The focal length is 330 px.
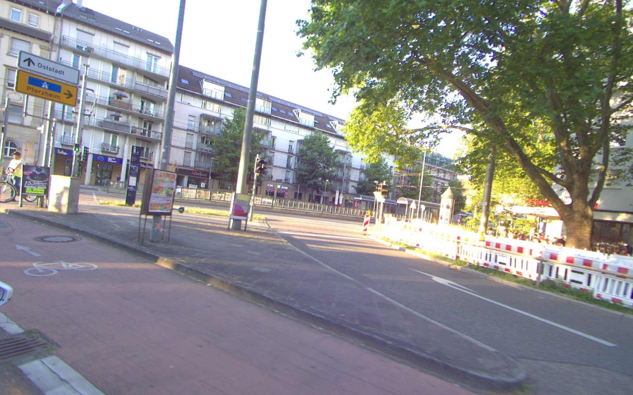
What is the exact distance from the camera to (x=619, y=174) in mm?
19274

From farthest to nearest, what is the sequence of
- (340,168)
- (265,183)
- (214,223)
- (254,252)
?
(340,168) > (265,183) > (214,223) > (254,252)

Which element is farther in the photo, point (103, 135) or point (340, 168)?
point (340, 168)

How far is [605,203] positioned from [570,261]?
64.0ft

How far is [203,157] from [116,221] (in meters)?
45.9

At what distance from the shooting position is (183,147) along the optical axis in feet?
166

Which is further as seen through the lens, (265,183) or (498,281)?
(265,183)

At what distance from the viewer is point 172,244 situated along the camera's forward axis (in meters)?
7.16

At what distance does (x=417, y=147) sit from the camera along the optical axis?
73.4 ft

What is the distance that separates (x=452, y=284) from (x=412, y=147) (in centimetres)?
1619

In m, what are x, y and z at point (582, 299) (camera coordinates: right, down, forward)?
(6.58, 2.23, 8.11)

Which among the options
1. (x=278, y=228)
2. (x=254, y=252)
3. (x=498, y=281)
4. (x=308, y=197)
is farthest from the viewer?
(x=308, y=197)

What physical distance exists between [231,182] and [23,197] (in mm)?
44059

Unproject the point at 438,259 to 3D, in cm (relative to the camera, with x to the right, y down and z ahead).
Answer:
(459, 195, 1242)

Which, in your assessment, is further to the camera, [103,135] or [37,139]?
[103,135]

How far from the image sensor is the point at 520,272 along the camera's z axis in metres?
10.2

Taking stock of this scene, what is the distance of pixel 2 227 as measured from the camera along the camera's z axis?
7.23m

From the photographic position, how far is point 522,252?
10061 millimetres

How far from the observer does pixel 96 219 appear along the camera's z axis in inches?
359

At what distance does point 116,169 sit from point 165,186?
4610 centimetres

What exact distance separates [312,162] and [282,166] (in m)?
6.83

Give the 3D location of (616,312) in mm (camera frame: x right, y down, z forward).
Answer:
(6655, 2280, 7254)

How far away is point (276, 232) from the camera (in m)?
14.0
